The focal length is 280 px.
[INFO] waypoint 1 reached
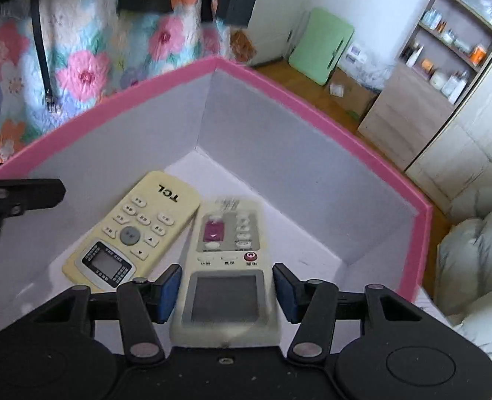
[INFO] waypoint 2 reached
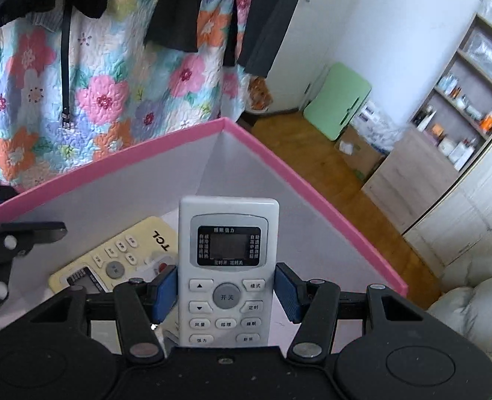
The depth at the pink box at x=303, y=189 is 207 mm.
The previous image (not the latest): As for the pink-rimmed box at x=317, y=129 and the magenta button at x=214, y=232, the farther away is the pink-rimmed box.
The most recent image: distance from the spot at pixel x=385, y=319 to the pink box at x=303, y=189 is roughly 146 mm
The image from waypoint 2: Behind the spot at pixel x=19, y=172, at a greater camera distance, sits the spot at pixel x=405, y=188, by 981 mm.
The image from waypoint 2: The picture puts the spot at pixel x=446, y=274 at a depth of 1442 mm.
